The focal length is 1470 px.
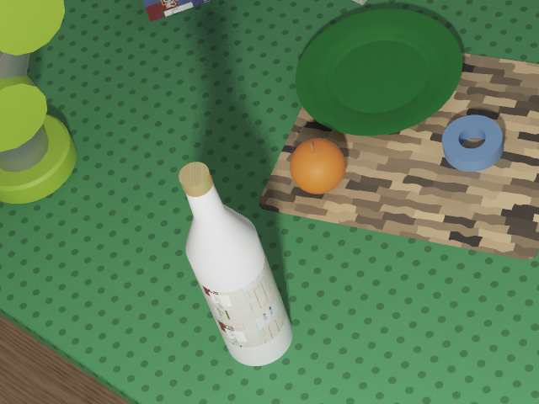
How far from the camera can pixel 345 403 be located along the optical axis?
1574mm

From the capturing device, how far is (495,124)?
1.73 meters

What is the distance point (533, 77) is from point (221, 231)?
1.731ft

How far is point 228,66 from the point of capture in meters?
1.91

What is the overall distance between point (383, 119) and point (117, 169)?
340mm

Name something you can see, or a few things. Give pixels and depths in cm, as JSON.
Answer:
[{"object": "plate", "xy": [378, 71], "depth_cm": 184.2}, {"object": "bottle", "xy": [233, 273], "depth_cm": 148.6}]

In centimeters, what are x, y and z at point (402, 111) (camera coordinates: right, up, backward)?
(16.2, 11.0, -179.0)

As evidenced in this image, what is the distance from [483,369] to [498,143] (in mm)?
293

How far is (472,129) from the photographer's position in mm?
1741

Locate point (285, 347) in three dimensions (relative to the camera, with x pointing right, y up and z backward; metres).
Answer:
(0.018, -0.161, -1.626)

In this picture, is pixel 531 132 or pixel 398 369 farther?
pixel 531 132

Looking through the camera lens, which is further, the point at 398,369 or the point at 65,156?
the point at 65,156

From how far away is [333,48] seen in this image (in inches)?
73.79

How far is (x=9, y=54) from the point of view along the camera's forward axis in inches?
66.86

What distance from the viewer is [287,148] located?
1803 millimetres

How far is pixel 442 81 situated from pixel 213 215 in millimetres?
474

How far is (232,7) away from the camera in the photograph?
1973 millimetres

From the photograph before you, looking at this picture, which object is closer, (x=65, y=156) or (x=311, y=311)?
(x=311, y=311)
